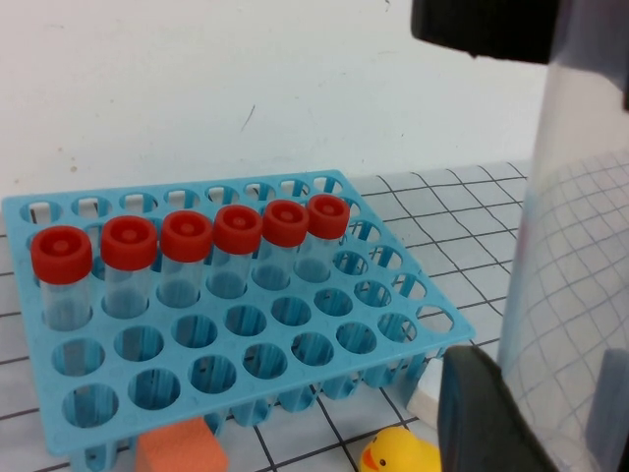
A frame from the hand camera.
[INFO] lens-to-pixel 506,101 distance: 699 mm.
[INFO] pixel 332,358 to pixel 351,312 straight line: 47 mm.
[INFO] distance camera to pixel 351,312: 410 mm.
